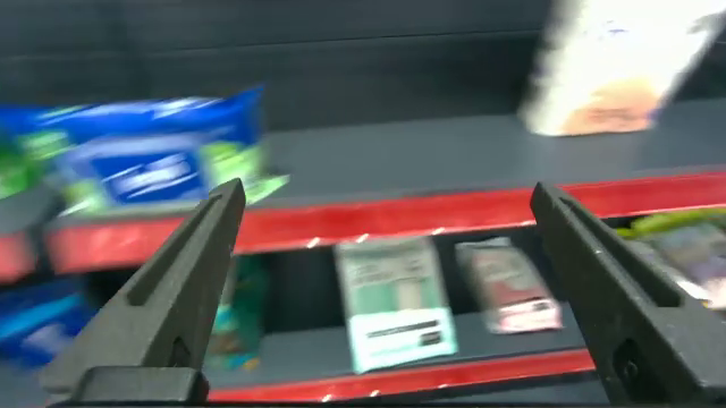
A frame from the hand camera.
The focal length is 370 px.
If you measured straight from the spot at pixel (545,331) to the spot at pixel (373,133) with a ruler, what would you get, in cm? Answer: 52.1 centimeters
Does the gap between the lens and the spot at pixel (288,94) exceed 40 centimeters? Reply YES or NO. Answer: YES
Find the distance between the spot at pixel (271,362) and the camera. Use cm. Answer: 70.4 centimeters
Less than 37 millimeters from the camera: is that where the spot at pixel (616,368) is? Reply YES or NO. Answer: NO
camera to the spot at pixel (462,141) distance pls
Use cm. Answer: 42.9 centimeters
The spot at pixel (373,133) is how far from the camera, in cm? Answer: 46.1 centimeters
